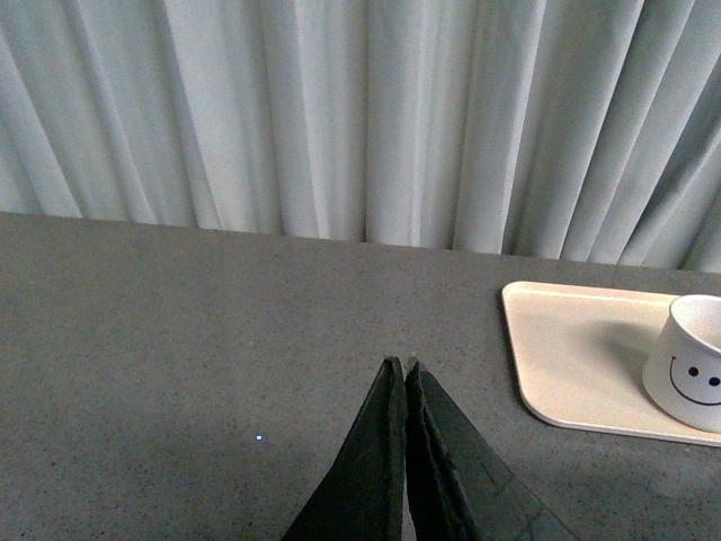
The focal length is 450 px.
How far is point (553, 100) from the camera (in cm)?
54.6
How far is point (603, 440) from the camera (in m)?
0.379
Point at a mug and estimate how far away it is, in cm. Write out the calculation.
Position in the image: (682, 371)
Edge pixels: (681, 296), (681, 419)
Apparent size = 419 - 296 = 123 px
Real size ≈ 10.8 cm
Distance = focal length · real size / apparent size = 450 · 10.8 / 123 = 39.5 cm
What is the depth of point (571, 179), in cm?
56.6
